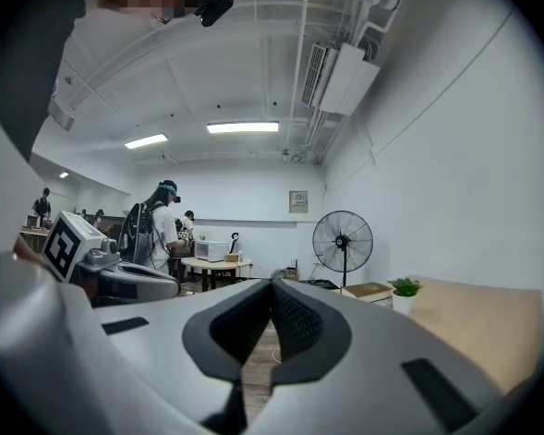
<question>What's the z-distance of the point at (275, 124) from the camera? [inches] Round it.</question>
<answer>75</answer>
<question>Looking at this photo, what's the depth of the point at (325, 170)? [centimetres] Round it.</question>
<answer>320</answer>
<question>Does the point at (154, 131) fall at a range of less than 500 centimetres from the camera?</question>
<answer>Yes.</answer>
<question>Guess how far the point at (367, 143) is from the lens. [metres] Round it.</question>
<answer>1.59</answer>
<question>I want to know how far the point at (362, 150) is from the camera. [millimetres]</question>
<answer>1736</answer>
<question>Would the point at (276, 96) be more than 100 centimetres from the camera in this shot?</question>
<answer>Yes.</answer>
